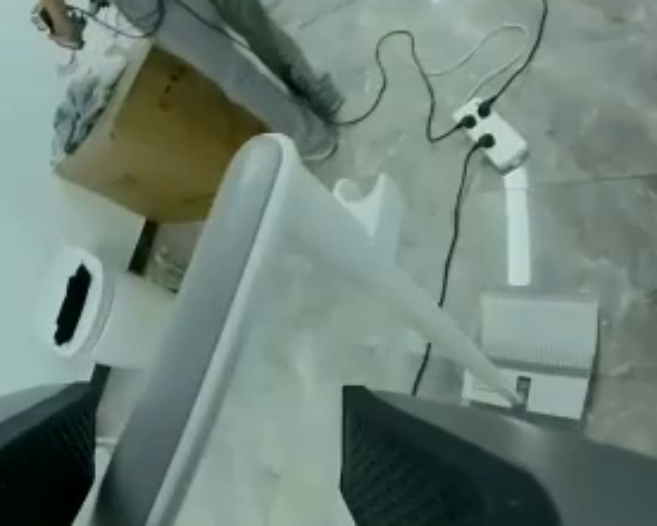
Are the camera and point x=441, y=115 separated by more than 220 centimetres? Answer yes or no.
no
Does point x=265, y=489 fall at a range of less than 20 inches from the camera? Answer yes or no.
no
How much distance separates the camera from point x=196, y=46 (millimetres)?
778 millimetres from the camera.
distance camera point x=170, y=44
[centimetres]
The camera is 75.0 centimetres from point x=170, y=44.
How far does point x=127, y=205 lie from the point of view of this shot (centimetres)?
Its depth is about 153.8 centimetres.
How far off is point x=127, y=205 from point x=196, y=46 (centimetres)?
My estimate is 104.0 centimetres.
